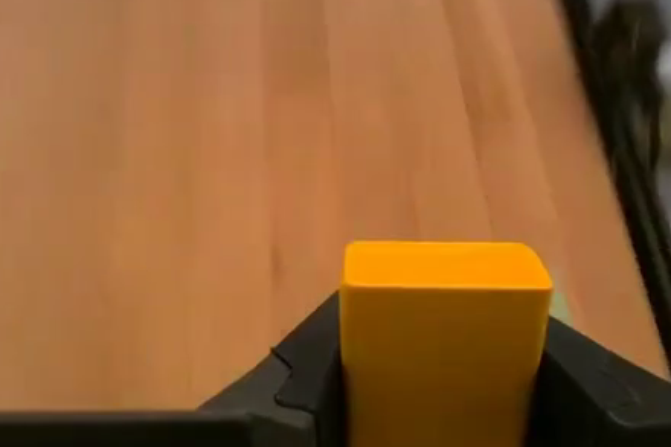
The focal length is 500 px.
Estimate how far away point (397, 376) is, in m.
0.076
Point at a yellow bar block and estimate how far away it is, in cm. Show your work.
Pixel: (443, 301)
Edges: (345, 371), (536, 371)
Apparent size = 536 - 345 = 191 px
Actual size ≈ 2.9 cm
Depth = focal length * actual size / apparent size = 500 * 2.9 / 191 = 7.6 cm
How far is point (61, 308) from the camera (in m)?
0.287
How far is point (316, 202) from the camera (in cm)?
33.7
